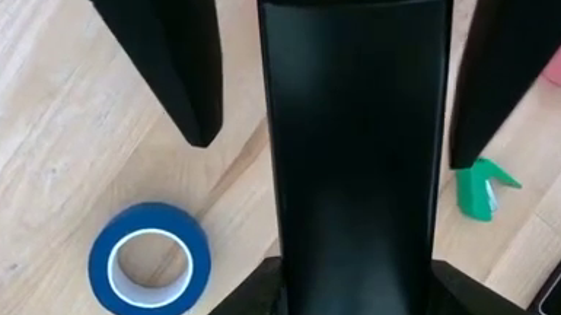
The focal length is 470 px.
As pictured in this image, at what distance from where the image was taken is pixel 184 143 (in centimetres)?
26.1

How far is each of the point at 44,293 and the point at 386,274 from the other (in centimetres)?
22.6

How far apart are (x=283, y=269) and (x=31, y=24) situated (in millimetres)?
216

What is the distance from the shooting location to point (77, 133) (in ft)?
0.824

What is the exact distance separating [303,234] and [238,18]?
0.665ft

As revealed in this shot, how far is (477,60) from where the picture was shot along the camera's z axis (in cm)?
7.1

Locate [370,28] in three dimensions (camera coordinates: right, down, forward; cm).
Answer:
(1.3, -1.9, 6.9)

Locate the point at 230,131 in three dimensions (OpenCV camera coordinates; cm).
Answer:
(-2.7, -1.4, 26.6)

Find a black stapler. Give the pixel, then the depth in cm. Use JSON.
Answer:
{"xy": [347, 145], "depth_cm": 7.7}

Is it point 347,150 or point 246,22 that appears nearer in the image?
point 347,150

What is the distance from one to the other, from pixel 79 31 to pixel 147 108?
1.96 inches

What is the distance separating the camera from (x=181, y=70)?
87mm

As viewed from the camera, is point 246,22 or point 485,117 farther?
point 246,22

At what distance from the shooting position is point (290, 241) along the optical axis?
0.085m

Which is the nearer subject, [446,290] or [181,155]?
[446,290]

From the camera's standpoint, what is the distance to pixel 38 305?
0.251m

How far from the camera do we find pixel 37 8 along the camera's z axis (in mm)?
245

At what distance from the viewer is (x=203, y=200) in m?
0.265
